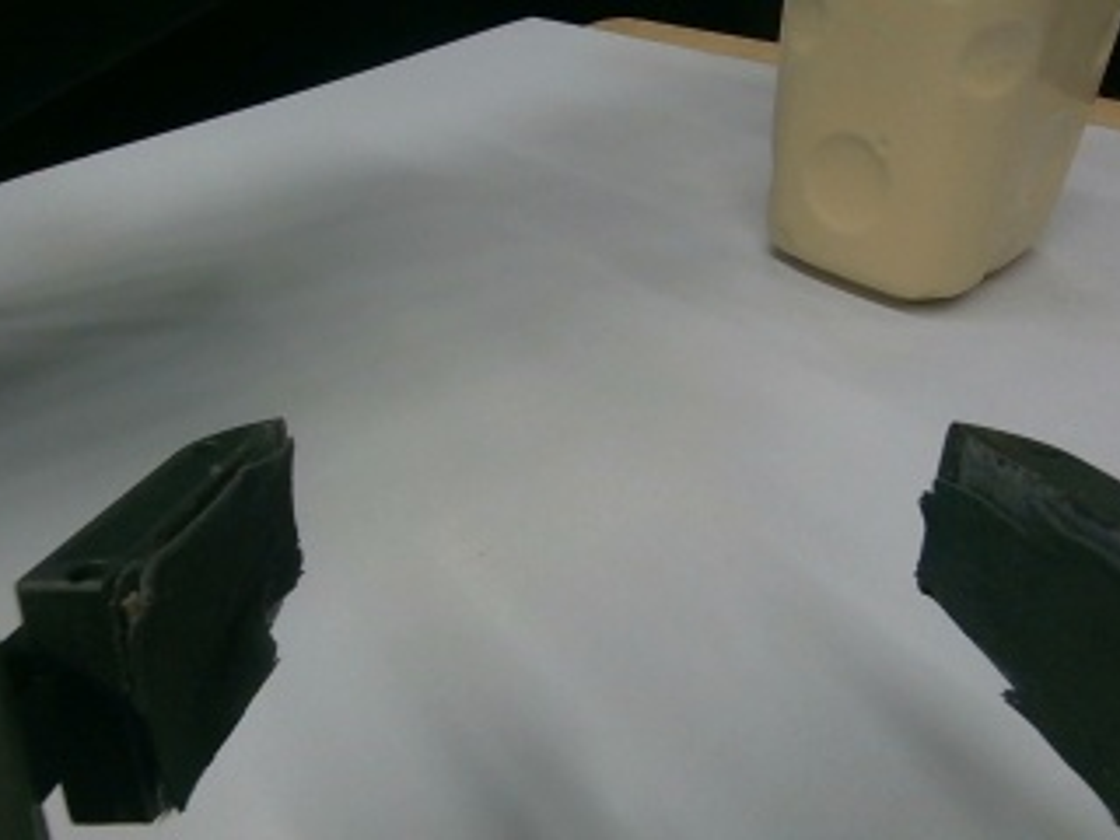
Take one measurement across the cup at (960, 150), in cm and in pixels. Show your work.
Actual size ≈ 9.9 cm
Edges: (775, 150), (1076, 150)
Size in pixels = 1076 − 775 = 301 px
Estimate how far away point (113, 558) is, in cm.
6.4
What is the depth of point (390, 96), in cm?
52.5
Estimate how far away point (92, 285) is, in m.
0.359
